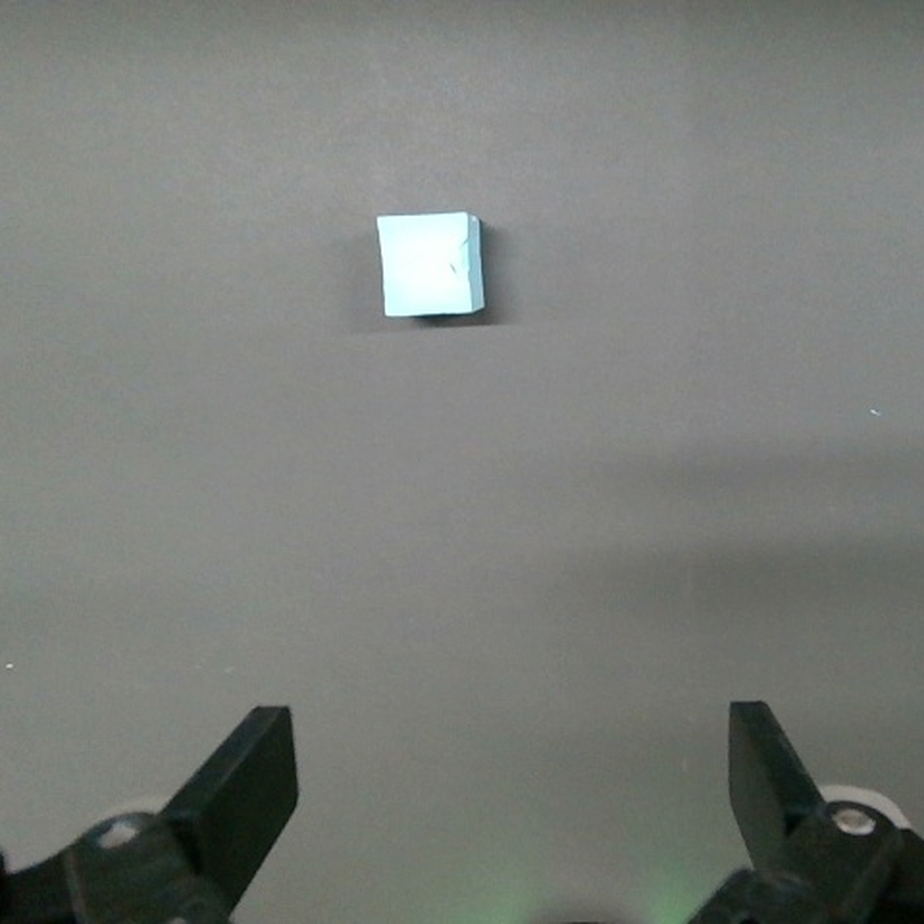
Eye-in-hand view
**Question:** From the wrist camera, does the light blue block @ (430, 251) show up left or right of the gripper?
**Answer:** To line up with the light blue block @ (430, 251), the gripper must shift left.

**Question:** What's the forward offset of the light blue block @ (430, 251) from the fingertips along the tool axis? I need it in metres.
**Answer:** Along where the gripper points, the separation between its tips and the light blue block @ (430, 251) is 0.325 m.

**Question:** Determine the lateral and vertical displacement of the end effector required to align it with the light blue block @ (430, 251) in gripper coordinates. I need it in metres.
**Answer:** In gripper coordinates, pointing the fingers straight at the light blue block @ (430, 251) calls for a shift of 0.074 m left and 0.174 m up.

